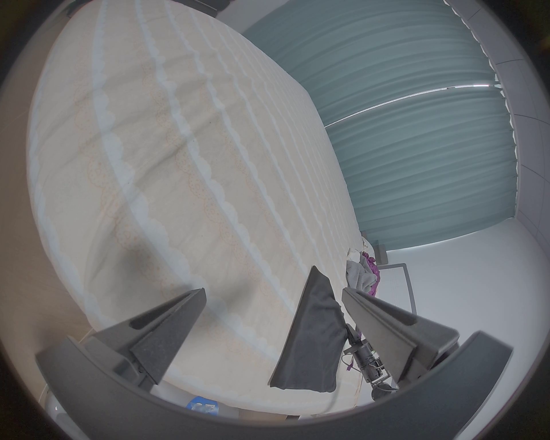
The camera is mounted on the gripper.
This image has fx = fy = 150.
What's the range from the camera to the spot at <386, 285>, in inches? 48.6 inches
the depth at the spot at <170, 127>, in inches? 4.6 inches
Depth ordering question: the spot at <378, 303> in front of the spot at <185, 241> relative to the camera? yes
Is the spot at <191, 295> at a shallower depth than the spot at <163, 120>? yes
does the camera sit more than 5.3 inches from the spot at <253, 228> yes
